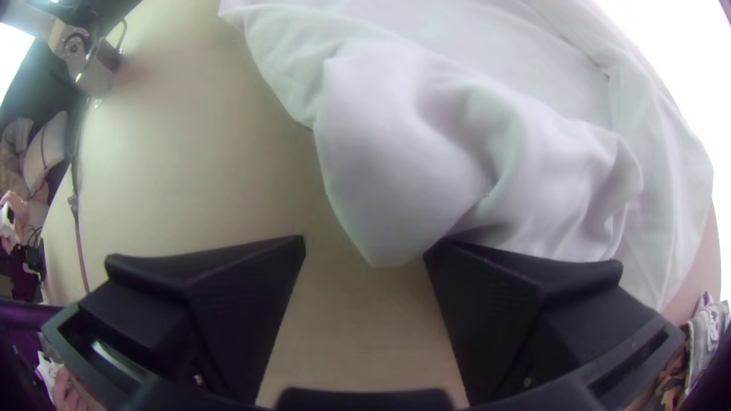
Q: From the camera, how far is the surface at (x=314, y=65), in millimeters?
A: The surface at (x=314, y=65) sits about 119 millimeters away.
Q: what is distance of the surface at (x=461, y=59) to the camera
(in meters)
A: I'd say 0.171 meters.
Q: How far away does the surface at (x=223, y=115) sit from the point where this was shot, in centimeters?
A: That's 17.7 centimeters.
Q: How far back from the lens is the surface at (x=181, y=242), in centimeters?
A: The surface at (x=181, y=242) sits about 15.1 centimeters away.
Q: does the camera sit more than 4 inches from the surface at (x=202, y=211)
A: Yes
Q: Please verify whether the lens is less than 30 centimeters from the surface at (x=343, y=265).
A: Yes
